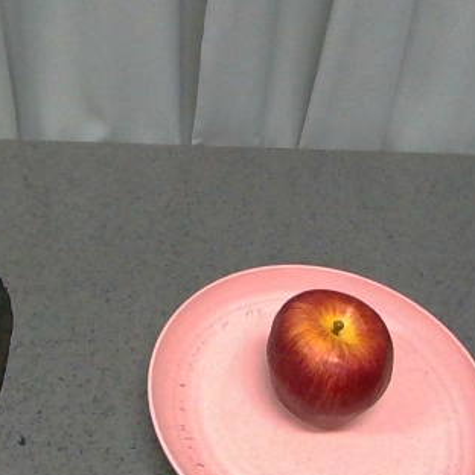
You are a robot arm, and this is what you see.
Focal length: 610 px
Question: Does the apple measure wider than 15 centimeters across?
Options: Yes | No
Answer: No

